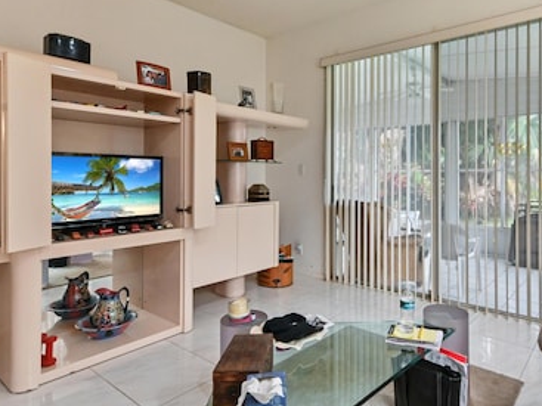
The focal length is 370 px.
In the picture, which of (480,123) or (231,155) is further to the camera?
(231,155)

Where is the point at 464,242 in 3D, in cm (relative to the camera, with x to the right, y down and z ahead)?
(164, 34, 288)

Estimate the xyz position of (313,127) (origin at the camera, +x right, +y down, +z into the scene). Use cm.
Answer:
(50, -84, 400)

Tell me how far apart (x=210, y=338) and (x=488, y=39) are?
310 centimetres

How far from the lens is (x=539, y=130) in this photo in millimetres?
2371

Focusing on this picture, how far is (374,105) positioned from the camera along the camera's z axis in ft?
11.2

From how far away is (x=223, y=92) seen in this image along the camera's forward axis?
13.4 feet

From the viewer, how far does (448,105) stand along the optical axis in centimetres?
293

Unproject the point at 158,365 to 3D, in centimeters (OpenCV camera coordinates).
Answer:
(-63, 96, 244)

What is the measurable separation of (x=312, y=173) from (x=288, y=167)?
0.37m

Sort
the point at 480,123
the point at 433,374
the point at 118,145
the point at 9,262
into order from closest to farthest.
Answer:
the point at 433,374, the point at 9,262, the point at 480,123, the point at 118,145

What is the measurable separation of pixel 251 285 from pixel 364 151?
180cm

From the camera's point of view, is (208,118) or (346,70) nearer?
(208,118)

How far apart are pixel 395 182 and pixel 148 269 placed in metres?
2.23

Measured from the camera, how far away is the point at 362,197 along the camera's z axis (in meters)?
3.59

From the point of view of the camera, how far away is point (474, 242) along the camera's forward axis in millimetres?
2803

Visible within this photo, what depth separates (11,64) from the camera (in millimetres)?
2089

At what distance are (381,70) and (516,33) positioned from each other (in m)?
1.20

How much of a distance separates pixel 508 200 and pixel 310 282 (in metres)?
2.12

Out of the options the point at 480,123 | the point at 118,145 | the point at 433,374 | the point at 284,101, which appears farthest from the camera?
the point at 284,101

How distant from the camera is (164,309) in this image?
119 inches

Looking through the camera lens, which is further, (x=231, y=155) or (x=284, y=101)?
(x=284, y=101)

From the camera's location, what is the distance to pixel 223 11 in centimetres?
374
